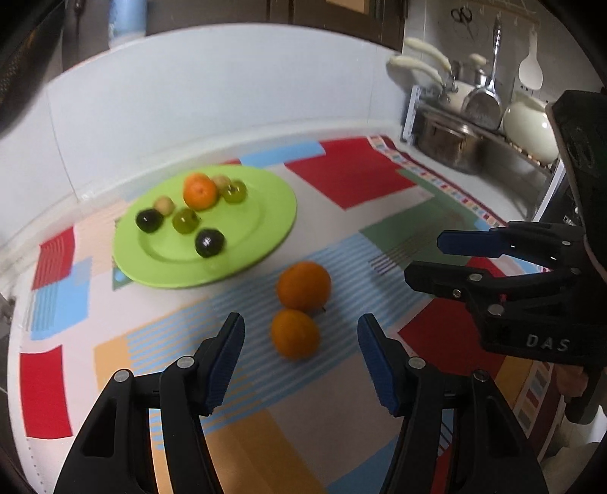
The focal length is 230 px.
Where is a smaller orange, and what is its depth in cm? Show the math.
Pixel: (295, 333)
Edge pixels: (270, 334), (320, 334)
Size in pixels = 320 - 270 = 50 px
Real size: about 3.1 cm
Depth = focal length * real size / size in pixels = 230 * 3.1 / 50 = 14.3 cm
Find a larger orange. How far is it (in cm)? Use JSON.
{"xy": [304, 286], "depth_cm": 15.3}
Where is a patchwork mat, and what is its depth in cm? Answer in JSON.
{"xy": [353, 179], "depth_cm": 32.6}
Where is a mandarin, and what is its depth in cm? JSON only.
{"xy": [200, 193], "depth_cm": 23.5}
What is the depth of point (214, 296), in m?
0.179
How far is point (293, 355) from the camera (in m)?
0.133
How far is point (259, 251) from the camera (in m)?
0.195
